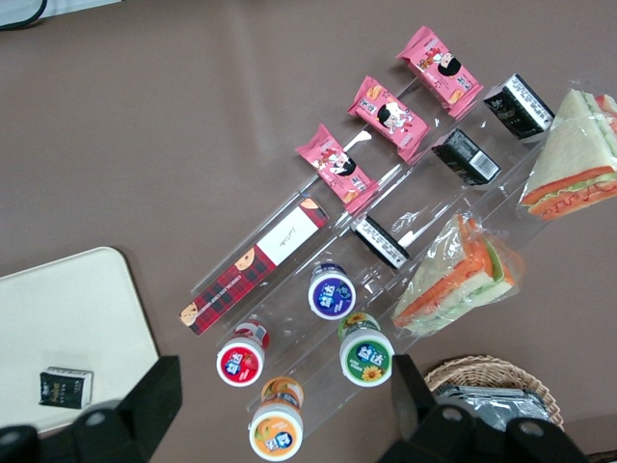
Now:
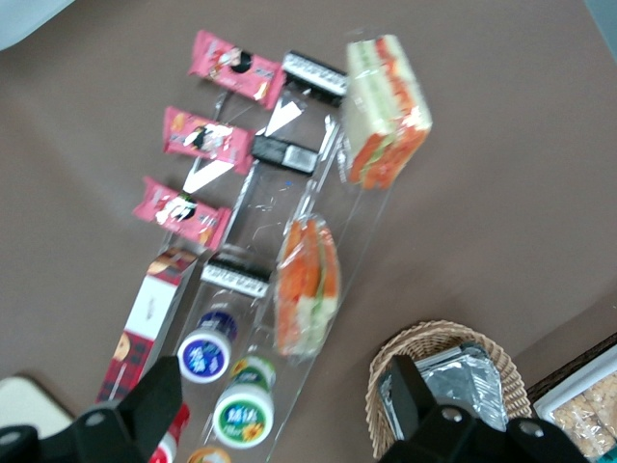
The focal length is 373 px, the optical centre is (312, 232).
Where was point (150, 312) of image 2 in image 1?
[286, 240]
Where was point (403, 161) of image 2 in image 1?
[591, 202]
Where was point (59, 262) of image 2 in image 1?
[198, 166]
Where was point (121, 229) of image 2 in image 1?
[266, 161]
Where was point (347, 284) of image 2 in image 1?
hidden
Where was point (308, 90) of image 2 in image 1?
[509, 113]
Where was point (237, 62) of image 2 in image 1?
[445, 65]
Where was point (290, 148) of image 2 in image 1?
[479, 153]
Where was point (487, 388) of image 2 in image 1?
hidden
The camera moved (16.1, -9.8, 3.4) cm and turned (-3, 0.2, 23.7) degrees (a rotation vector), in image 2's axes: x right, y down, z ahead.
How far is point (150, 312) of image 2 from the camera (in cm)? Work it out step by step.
Same point in image 1: (286, 240)
Lens distortion: small
With the camera's turn undone = (286, 240) rotated by (3, -0.2, -23.7) degrees = (286, 231)
Parallax in x = 286 - 150 = 136 px
Pixels from centre = 286 - 312 = -26 px
Depth = (focal length * move right - pixels from centre * move ahead) / parallax = (373 * 16.1 - (-26) * 3.4) / 136 = (6005.3 - (-88.4)) / 136 = 6093.7 / 136 = 44.8 cm
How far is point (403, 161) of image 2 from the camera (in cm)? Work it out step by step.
Same point in image 1: (591, 202)
Lens distortion: small
With the camera's turn undone = (591, 202) rotated by (3, -0.2, -23.7) degrees = (553, 72)
Parallax in x = 553 - 403 = 150 px
Pixels from centre = 553 - 312 = 241 px
Depth = (focal length * move right - pixels from centre * move ahead) / parallax = (373 * 16.1 - 241 * 3.4) / 150 = (6005.3 - 819.4) / 150 = 5185.9 / 150 = 34.6 cm
